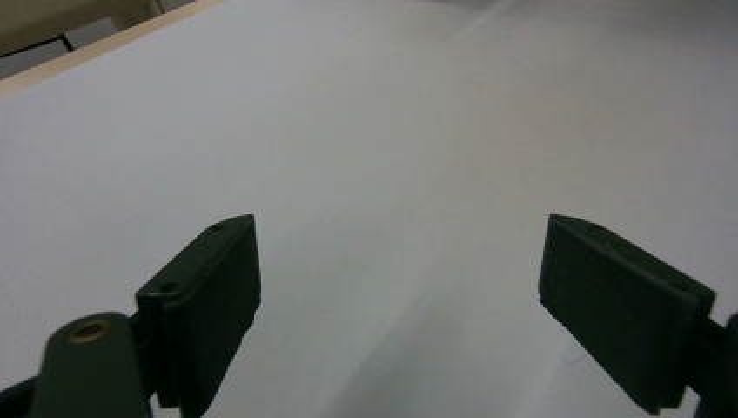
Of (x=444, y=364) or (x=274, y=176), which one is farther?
(x=274, y=176)

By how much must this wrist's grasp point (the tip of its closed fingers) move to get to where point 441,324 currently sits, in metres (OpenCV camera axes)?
(0.022, 0.043, 0.051)

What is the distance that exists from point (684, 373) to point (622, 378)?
12 millimetres

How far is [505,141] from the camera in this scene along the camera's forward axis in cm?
24.4

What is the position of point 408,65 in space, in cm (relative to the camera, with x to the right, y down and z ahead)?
(3.2, -12.0, 31.5)

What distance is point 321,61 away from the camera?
0.33 metres

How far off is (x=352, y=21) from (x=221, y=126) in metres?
0.19

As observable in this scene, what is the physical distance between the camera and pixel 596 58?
307 millimetres

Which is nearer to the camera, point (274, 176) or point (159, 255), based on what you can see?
point (159, 255)

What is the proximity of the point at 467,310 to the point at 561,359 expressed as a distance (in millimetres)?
41

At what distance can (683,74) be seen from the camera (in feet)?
0.94

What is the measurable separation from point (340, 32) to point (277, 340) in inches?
11.99

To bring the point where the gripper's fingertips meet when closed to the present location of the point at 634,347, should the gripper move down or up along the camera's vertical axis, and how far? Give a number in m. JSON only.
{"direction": "down", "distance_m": 0.020}

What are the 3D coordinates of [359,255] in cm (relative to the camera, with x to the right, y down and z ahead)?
(-0.5, 2.3, 19.2)

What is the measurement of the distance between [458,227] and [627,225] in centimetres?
8.7

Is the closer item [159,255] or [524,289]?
[524,289]

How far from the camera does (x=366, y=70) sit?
0.31 metres

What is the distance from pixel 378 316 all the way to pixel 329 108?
16.8 cm

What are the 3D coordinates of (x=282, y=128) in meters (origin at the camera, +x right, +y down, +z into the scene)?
(-0.061, -0.058, 0.268)

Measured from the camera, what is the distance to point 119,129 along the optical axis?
0.912ft

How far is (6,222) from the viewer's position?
222 millimetres

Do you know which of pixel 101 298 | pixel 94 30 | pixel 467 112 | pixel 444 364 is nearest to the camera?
pixel 444 364

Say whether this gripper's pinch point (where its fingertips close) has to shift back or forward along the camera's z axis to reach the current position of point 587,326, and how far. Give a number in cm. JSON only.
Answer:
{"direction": "back", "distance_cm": 2.8}

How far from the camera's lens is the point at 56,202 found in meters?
0.23

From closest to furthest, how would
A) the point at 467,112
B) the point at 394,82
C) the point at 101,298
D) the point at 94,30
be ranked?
the point at 101,298
the point at 467,112
the point at 394,82
the point at 94,30

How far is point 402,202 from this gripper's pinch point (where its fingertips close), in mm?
101

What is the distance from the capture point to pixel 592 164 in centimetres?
22.6
